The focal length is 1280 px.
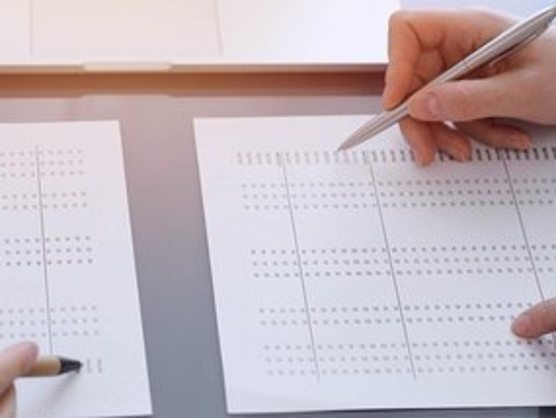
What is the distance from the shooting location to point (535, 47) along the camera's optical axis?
98cm

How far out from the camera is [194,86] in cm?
99

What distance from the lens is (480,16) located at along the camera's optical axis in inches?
39.0

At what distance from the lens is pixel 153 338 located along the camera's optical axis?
2.75 ft

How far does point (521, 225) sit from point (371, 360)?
0.17 meters

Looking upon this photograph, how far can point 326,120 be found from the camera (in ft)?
3.22

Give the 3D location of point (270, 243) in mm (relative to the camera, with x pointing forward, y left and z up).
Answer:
(897, 6, -24)

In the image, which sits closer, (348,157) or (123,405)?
(123,405)

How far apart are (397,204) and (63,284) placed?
0.25 meters

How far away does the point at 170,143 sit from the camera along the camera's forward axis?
949 mm

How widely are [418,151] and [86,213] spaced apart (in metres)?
0.25

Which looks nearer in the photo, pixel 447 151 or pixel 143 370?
pixel 143 370

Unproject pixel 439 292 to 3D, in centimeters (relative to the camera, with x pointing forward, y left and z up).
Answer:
(89, -11, -6)

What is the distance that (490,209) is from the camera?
948mm

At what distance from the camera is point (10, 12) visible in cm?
100

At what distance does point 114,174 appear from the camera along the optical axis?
920 mm

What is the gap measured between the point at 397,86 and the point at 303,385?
0.26 meters

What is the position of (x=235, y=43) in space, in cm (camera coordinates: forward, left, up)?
(101, 3, 13)

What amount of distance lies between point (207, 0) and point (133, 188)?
199 mm

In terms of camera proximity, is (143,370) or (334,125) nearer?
(143,370)

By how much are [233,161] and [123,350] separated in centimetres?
18
